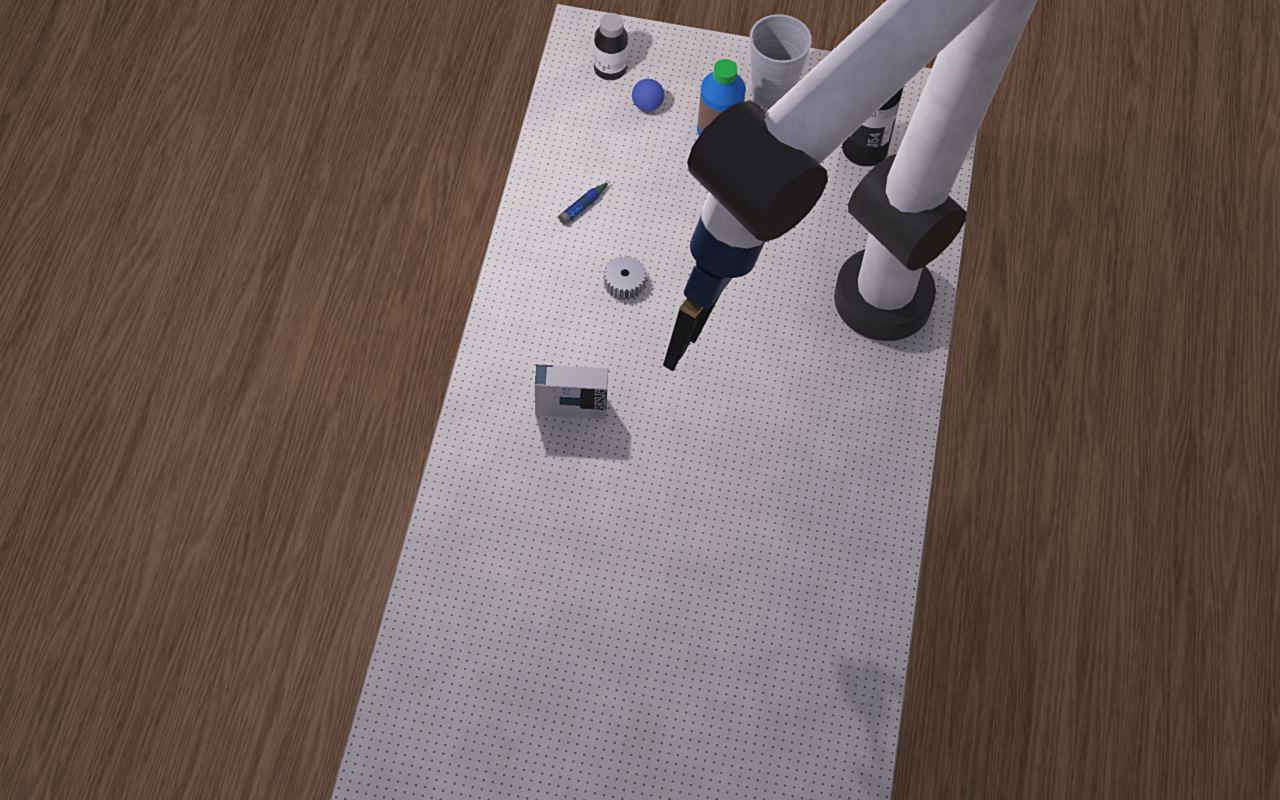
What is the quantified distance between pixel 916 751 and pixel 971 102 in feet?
3.56

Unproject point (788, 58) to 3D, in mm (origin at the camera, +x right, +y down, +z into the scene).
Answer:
(194, -446, 2449)

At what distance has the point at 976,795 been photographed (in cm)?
265.2

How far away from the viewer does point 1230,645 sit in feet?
9.12

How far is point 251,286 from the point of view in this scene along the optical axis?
303.3cm

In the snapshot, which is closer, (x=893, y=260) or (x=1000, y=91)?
(x=893, y=260)

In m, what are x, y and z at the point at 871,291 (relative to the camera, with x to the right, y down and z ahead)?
(0.278, -0.130, 2.252)

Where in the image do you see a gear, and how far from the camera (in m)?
(624, 277), 2.296 m

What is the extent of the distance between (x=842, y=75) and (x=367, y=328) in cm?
139.6

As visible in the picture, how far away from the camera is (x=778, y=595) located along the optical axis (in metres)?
2.12

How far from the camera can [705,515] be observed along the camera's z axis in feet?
7.09

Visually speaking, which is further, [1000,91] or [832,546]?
[1000,91]

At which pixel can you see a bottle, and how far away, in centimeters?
[610,48], 242.0 centimeters

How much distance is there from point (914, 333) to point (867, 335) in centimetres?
5.9

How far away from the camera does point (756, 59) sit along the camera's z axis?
93.75 inches

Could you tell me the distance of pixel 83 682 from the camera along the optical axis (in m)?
2.69

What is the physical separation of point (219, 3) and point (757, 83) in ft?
4.29

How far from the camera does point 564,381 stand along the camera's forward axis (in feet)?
7.09

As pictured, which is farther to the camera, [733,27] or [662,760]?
[733,27]
